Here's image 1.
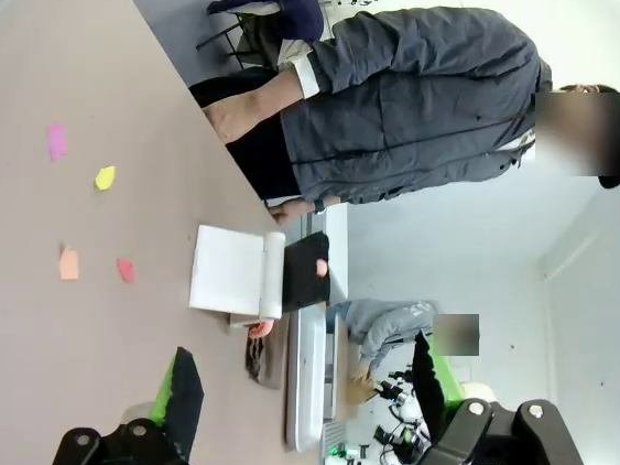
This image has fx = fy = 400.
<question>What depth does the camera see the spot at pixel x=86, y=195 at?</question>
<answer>roughly 0.286 m</answer>
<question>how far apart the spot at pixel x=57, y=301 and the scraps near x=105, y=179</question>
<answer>roughly 0.115 m</answer>
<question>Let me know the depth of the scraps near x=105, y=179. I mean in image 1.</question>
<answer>roughly 0.311 m</answer>
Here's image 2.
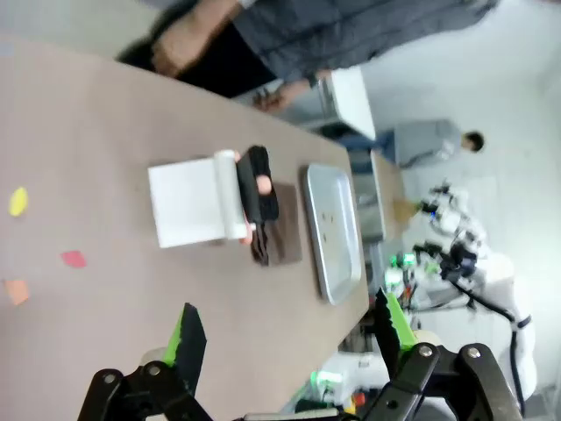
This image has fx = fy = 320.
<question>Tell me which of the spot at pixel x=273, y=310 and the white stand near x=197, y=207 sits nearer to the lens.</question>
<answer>the white stand near x=197, y=207</answer>
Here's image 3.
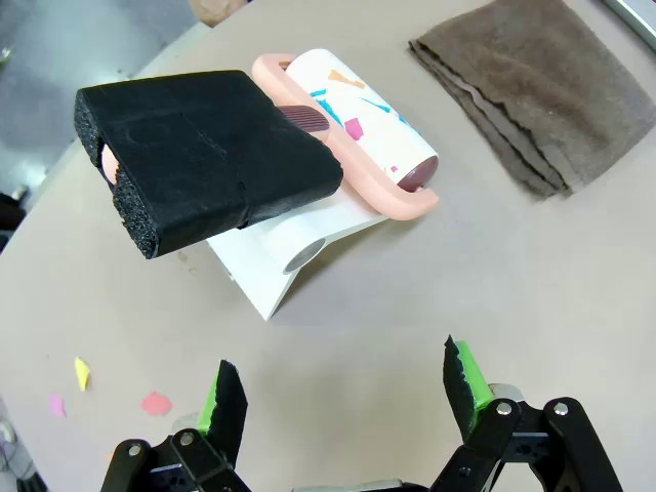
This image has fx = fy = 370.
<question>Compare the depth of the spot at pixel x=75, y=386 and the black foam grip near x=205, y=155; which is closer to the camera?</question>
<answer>the black foam grip near x=205, y=155</answer>
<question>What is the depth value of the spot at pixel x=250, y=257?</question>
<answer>roughly 0.215 m</answer>
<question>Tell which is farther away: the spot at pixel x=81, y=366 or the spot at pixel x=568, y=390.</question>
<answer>the spot at pixel x=81, y=366</answer>
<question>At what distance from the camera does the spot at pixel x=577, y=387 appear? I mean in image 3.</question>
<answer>roughly 0.214 m</answer>
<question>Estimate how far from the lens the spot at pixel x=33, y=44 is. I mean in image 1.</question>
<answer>roughly 0.219 m</answer>
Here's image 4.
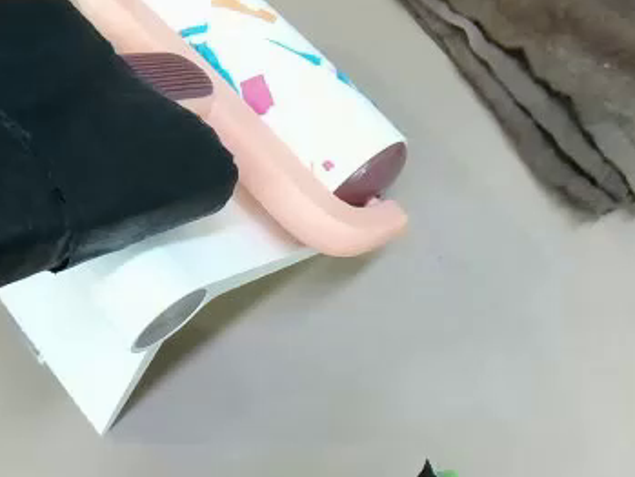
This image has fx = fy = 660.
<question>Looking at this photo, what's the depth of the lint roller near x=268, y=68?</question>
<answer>roughly 0.196 m</answer>
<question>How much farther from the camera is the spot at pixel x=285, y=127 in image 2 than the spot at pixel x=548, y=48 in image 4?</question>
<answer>0.468 m</answer>
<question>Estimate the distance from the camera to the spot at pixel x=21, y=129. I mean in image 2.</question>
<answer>roughly 0.225 m</answer>
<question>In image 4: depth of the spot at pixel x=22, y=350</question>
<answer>roughly 0.235 m</answer>
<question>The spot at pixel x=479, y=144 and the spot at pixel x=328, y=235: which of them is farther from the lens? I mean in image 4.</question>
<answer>the spot at pixel x=479, y=144</answer>
